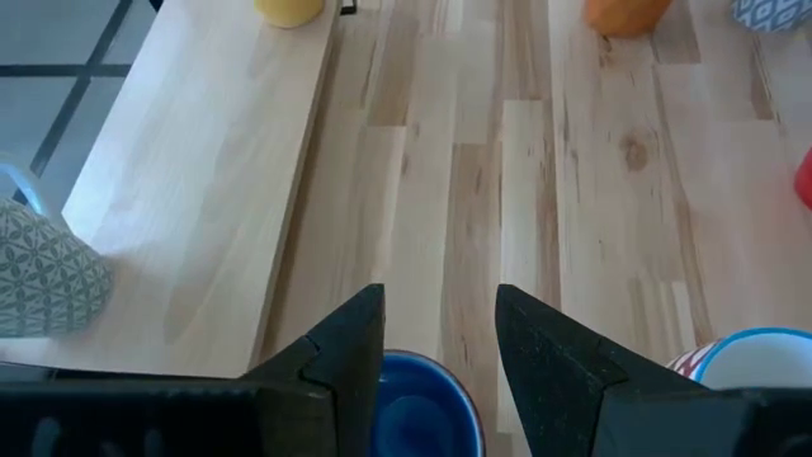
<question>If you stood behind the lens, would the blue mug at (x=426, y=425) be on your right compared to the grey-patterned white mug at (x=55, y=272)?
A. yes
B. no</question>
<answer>A</answer>
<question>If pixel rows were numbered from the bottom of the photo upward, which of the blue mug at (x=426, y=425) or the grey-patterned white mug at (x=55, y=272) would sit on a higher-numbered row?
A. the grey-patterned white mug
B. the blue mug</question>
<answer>A</answer>
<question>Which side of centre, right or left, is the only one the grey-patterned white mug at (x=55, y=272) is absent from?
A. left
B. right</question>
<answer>B</answer>
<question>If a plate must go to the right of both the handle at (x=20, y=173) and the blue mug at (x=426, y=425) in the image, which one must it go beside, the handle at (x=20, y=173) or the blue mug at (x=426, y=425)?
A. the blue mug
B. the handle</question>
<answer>A</answer>
